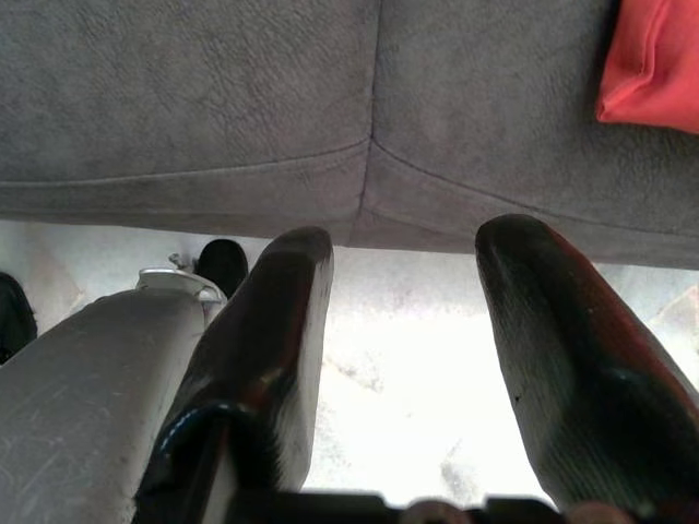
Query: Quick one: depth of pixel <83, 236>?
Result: 0.60 metres.
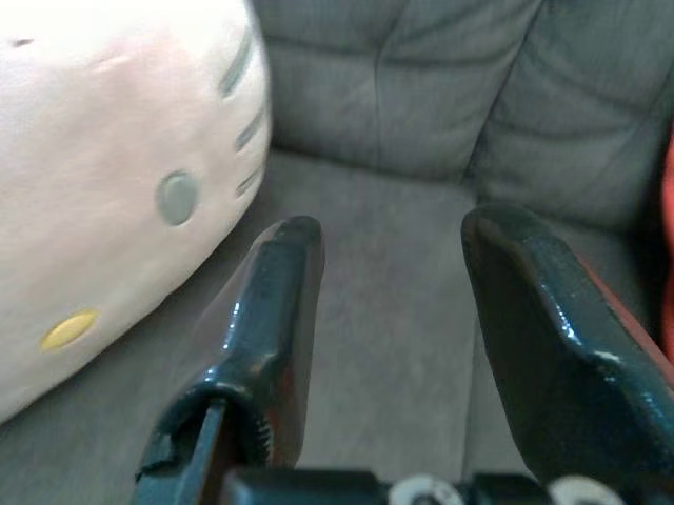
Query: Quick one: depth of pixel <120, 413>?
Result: 0.31 metres.
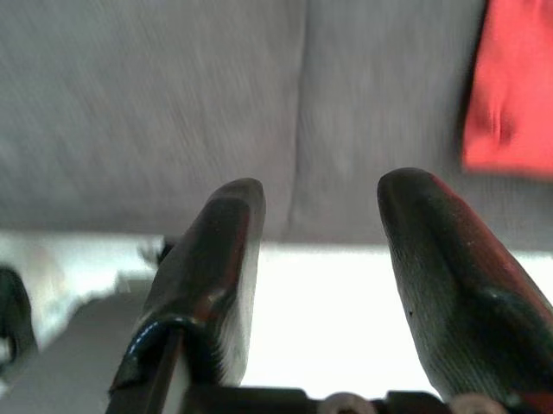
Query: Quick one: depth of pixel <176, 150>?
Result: 0.24 metres.
